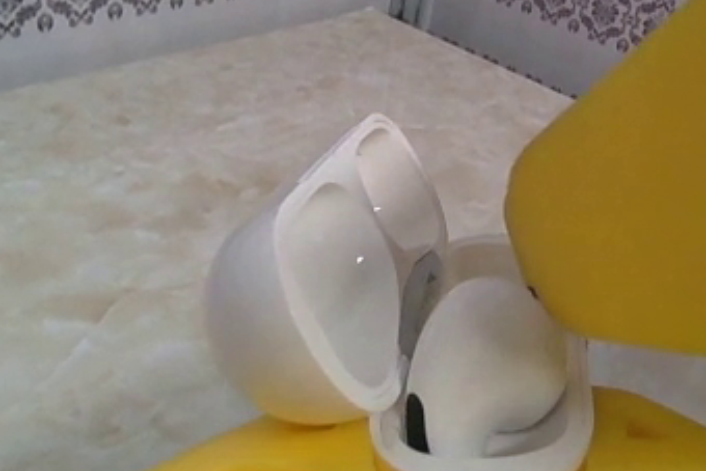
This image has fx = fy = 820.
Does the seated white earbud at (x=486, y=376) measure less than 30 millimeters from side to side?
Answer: Yes
